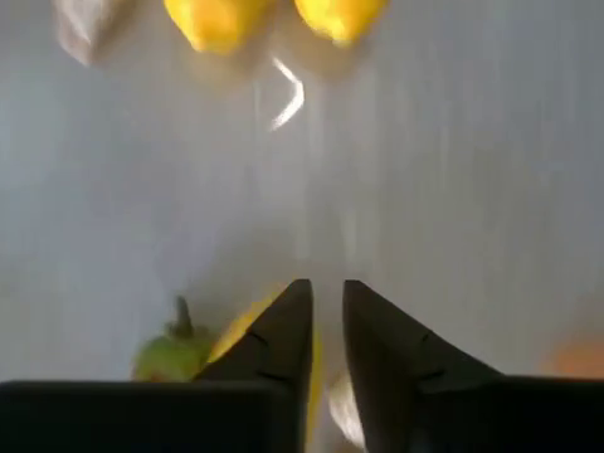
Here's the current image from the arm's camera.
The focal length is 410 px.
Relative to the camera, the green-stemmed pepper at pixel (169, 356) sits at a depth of 16 cm.
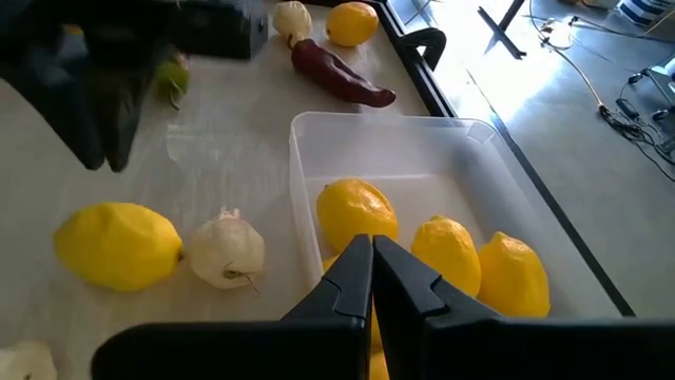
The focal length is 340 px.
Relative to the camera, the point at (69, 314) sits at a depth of 20 cm.
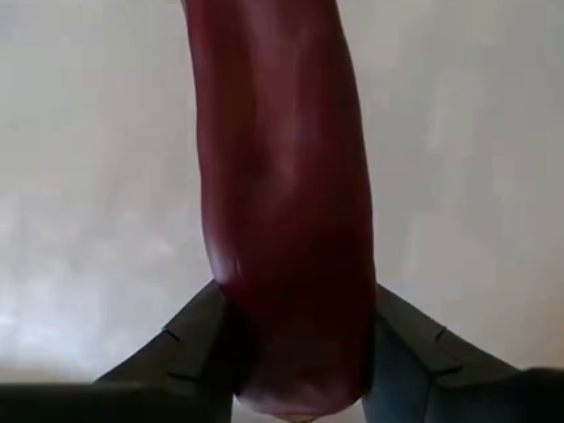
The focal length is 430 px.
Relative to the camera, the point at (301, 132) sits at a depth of 8 cm.
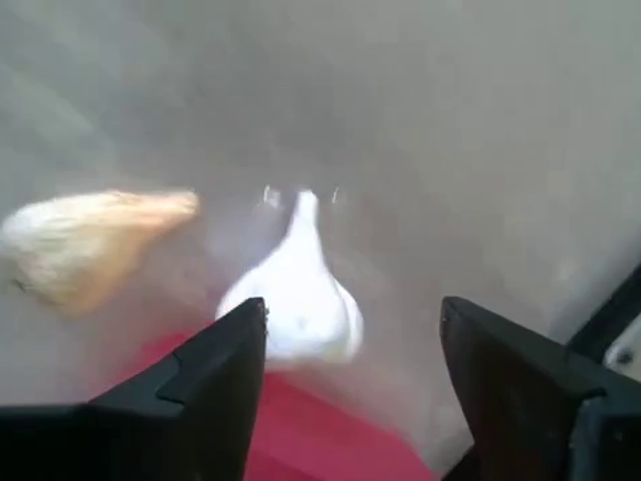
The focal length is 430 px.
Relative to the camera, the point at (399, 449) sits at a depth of 24 cm.
